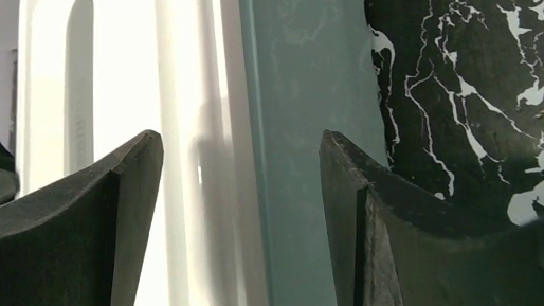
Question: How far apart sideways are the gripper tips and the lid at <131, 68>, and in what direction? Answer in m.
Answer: Left by 0.050 m.

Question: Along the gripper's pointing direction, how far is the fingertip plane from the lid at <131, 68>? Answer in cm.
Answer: 5.8 cm.

